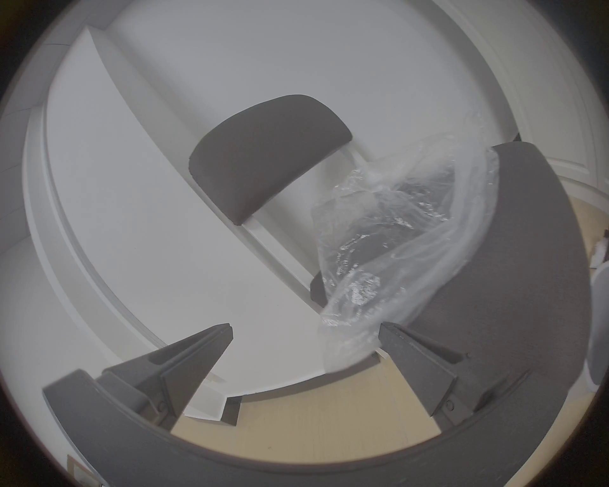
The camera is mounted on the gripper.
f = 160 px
The distance from the camera to the surface at x=338, y=375 comes out to 469 millimetres.
Measured from the camera, the surface at x=265, y=95 is 424 millimetres away.
The surface at x=325, y=130 lies at a distance from the surface at x=286, y=159 of about 145 millimetres.
From the surface at x=338, y=375 to the surface at x=177, y=334 it is 569 millimetres.
Of the surface at x=404, y=120 and the surface at x=286, y=159, the camera is farther from the surface at x=404, y=120.
Of the surface at x=177, y=334 and the surface at x=197, y=199, the camera is farther from the surface at x=177, y=334.
